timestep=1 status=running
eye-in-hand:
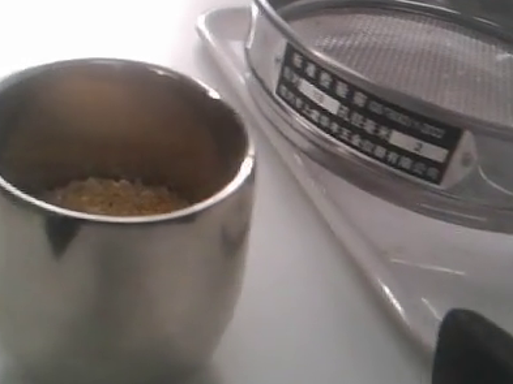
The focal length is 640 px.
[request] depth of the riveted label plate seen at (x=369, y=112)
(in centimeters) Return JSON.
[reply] {"result_cm": 24.6}
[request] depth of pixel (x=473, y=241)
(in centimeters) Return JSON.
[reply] {"result_cm": 27.4}
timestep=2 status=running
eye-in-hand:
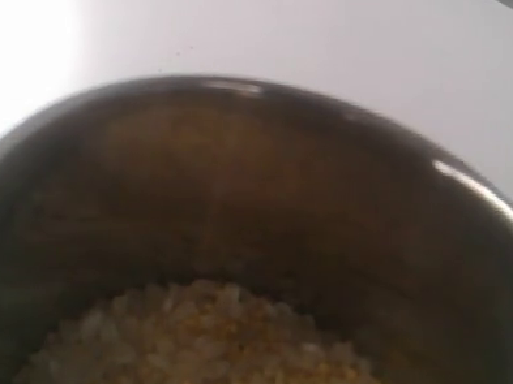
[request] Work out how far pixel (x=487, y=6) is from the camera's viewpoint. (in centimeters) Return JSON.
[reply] {"result_cm": 54.2}
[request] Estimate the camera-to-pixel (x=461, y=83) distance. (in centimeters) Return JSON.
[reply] {"result_cm": 45.8}
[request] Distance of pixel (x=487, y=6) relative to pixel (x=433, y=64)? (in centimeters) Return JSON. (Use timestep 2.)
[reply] {"result_cm": 10.9}
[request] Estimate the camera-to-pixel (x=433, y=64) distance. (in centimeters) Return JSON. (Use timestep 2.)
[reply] {"result_cm": 47.4}
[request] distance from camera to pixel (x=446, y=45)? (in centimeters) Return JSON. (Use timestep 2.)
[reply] {"result_cm": 49.4}
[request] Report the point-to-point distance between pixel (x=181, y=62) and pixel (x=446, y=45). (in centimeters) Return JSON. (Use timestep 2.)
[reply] {"result_cm": 20.1}
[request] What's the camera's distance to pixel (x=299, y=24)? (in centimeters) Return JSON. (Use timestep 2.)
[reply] {"result_cm": 51.1}
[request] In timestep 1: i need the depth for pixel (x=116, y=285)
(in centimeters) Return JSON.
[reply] {"result_cm": 14.3}
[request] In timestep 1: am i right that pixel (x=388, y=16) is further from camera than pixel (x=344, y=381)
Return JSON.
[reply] {"result": true}
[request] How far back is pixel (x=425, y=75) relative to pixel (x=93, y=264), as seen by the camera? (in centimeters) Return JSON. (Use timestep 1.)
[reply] {"result_cm": 24.0}
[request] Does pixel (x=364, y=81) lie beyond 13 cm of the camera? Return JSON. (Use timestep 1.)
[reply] {"result": true}
